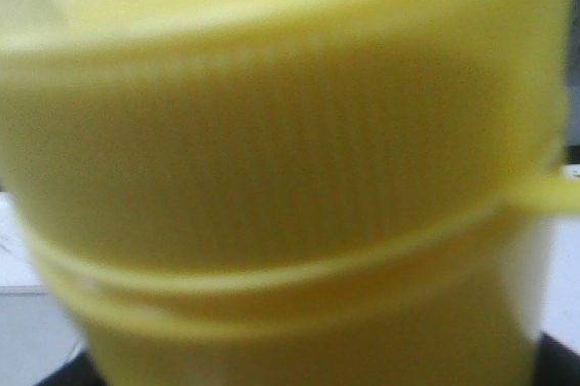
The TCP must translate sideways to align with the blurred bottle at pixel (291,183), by 1.0 cm to the left.
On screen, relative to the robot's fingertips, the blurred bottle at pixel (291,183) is higher.
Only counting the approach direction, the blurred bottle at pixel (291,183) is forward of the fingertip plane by 8.9 cm.
